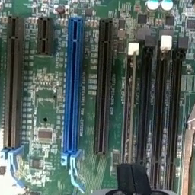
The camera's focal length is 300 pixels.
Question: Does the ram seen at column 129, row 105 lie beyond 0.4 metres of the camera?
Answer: no

